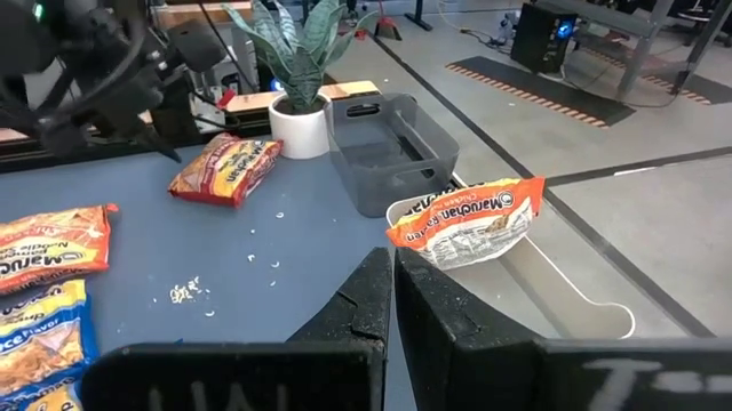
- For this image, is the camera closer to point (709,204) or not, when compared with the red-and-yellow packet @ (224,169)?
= no
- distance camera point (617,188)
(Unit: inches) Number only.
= 75.5
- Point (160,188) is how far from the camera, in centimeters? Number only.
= 52.3
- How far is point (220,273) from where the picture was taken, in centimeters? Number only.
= 40.4
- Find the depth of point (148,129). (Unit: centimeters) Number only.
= 37.5
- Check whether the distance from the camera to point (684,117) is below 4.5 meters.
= yes
